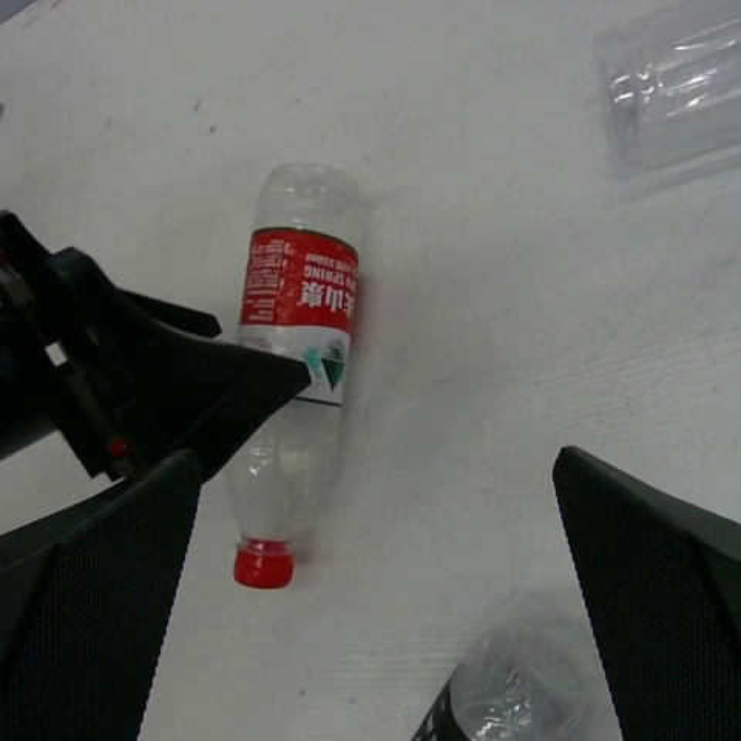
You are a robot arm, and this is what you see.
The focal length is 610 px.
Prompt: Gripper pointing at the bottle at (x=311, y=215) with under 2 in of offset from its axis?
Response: No.

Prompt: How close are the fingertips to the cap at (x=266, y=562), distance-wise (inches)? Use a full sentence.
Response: From the fingertips, the distance to the cap at (x=266, y=562) comes to 7.7 in.

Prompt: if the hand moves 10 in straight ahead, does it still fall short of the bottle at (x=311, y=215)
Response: No.

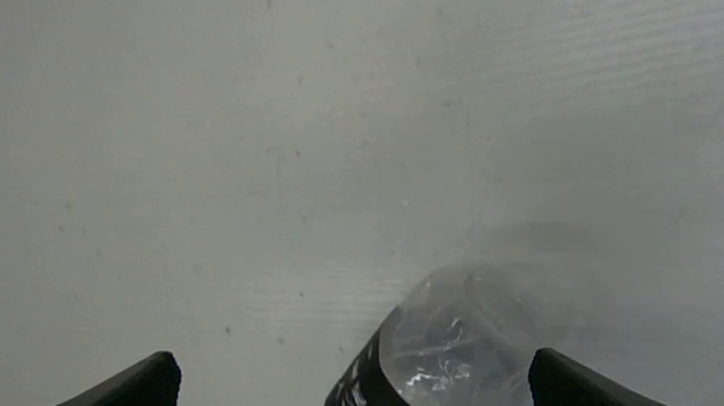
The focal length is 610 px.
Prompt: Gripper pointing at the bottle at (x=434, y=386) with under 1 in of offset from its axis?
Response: No.

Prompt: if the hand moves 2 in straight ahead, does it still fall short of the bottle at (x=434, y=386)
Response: No.

